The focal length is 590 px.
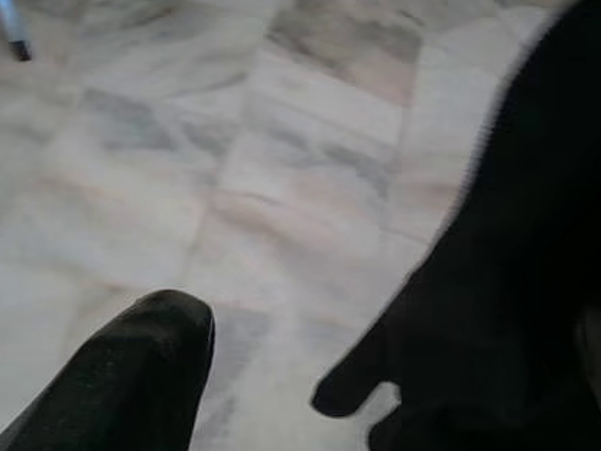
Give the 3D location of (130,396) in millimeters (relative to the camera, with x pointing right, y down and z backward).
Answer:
(-19, 19, -65)

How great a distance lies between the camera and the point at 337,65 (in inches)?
42.55

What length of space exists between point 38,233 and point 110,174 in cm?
12.9

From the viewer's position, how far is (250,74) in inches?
40.85

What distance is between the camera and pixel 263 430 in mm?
704

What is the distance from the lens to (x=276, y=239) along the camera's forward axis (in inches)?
33.76

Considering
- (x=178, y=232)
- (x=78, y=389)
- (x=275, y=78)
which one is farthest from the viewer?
(x=275, y=78)

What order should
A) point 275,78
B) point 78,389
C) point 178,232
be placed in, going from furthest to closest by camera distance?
point 275,78 > point 178,232 > point 78,389

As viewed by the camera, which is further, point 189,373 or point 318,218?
point 318,218

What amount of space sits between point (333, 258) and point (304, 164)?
0.17 m

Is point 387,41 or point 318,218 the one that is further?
point 387,41

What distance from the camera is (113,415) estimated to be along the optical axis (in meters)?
0.06

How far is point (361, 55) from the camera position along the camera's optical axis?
1.11m

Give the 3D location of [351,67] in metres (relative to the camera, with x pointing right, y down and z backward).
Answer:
(0.096, -0.286, -1.084)

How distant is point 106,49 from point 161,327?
1030 mm

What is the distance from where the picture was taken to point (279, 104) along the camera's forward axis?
100.4cm

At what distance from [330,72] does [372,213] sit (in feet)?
1.00

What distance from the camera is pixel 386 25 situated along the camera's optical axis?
1.17 m

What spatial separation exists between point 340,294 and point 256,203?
0.19m

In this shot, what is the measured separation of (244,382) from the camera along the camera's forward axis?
0.74 metres

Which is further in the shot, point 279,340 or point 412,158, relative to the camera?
point 412,158

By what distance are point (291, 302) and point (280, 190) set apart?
0.19 metres

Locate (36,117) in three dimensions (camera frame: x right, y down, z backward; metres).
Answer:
(-0.387, -0.157, -0.921)
